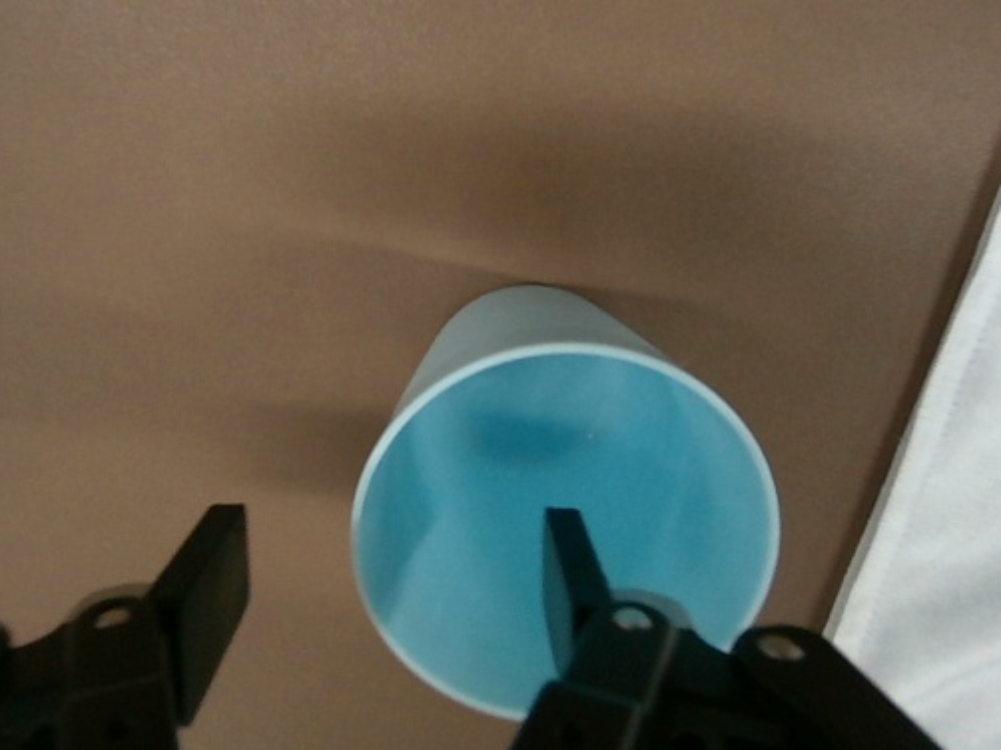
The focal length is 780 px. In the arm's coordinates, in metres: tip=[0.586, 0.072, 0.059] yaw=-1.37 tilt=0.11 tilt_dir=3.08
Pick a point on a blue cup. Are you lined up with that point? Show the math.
Blue cup: pixel (539, 405)
Where the gripper would land: (392, 572)
Offset right in the image ≈ 0.037 m
Offset up in the image ≈ 0.014 m
Image right, in the arm's axes = (cos(yaw), sin(yaw)) = (cos(-1.37), sin(-1.37)) = (0.199, -0.980)
Image up, in the arm's axes = (-sin(yaw), cos(yaw)) = (0.980, 0.199)
Move = offset right × image right + offset up × image up = 0.037 × (0.199, -0.980) + 0.014 × (0.980, 0.199) = (0.021, -0.033) m
New position = tip + move = (0.586, 0.072) + (0.021, -0.033) = (0.607, 0.039) m
Distance to move = √(0.021² + (-0.033)²) = 0.039 m
Lined up (within 0.02 m)? 0.039 ≥ 0.02, so no
